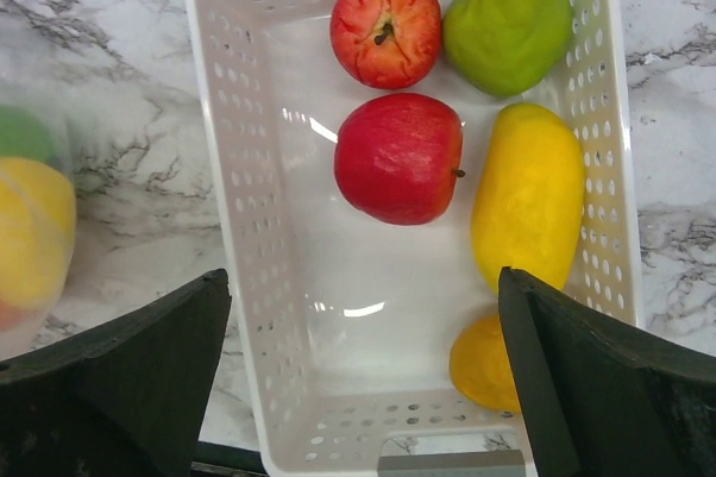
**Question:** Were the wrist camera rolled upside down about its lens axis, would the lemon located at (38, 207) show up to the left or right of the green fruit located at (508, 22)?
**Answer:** Right

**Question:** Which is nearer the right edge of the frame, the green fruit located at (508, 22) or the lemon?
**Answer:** The green fruit

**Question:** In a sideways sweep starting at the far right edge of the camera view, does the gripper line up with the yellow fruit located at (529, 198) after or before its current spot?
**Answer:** Before

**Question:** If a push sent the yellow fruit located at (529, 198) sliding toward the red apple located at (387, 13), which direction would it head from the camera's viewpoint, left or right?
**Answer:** Left

